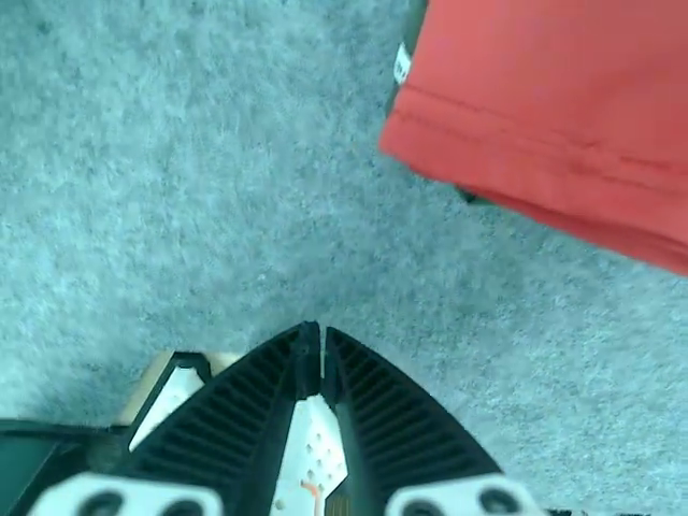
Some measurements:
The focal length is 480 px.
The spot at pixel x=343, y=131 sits 0.187 meters from the camera.
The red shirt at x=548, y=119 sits 0.123 meters from the camera.
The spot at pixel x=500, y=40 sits 0.116 meters from the camera.
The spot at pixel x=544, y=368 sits 0.233 meters from the camera.
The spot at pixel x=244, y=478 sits 0.082 meters from the camera.
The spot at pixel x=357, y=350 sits 0.122 meters from the camera.
